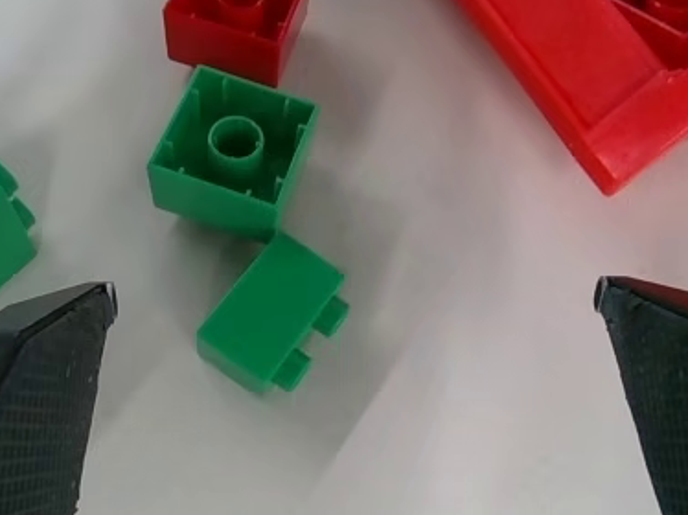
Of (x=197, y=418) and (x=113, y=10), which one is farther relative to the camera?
(x=113, y=10)

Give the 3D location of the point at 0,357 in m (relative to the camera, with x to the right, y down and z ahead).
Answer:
(-0.034, 0.010, 0.071)

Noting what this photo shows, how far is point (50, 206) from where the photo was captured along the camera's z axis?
18.0 centimetres

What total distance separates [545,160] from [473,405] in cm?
7.3

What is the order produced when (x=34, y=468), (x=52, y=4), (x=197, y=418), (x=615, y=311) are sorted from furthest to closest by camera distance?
(x=52, y=4) → (x=197, y=418) → (x=615, y=311) → (x=34, y=468)

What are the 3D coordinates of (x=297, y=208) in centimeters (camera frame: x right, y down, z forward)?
(-1.2, -1.3, 18.8)

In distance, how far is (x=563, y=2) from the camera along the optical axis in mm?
180

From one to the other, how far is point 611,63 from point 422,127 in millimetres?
52

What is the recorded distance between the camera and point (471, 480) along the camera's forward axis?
166mm

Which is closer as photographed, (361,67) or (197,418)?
(197,418)

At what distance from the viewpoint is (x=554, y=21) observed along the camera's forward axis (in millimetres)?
181

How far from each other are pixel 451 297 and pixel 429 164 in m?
0.038

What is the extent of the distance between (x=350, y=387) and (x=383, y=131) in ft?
0.237

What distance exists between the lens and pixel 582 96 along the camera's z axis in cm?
17.8

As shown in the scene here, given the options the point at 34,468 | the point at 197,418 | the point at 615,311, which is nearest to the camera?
the point at 34,468

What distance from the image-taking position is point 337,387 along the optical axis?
170mm

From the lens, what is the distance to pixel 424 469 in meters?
0.165

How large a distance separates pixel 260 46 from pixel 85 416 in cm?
11.9

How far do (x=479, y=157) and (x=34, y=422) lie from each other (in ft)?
0.496

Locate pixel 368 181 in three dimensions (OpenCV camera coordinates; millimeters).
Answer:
(6, -20, 194)

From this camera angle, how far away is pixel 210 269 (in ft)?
0.583

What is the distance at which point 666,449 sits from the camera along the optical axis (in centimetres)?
8.7
